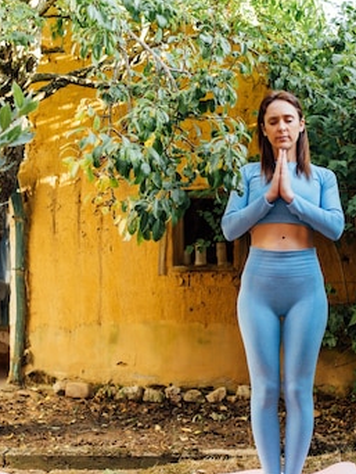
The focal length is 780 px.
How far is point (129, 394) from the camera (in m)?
6.383
